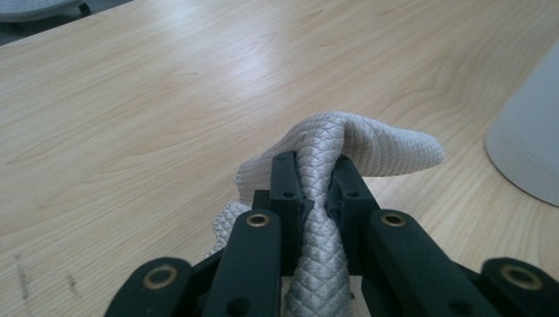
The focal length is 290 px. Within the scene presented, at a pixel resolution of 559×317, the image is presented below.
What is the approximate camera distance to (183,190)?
18.6 centimetres

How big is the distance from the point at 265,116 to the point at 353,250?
0.524 feet

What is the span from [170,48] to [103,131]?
0.381 feet

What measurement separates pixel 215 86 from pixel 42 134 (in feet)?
0.454

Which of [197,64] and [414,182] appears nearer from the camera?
[414,182]

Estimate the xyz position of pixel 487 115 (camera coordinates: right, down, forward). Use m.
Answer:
(0.164, -0.033, 0.222)

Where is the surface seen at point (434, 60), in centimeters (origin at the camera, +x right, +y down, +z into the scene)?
(14.7, -9.2, 26.6)

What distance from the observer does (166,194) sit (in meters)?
0.185

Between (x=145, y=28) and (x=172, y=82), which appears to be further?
(x=145, y=28)

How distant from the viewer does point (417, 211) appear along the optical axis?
0.174 meters

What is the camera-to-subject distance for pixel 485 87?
0.242 meters

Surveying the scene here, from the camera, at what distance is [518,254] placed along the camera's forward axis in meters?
0.157

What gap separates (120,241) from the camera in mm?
167

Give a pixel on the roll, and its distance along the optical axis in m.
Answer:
(526, 144), 0.169 m

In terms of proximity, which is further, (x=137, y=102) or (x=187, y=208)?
(x=137, y=102)

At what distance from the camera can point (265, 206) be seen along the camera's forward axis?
0.089 metres

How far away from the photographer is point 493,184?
185mm

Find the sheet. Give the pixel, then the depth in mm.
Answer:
(330, 164), 98 mm

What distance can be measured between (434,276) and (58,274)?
18.6 centimetres
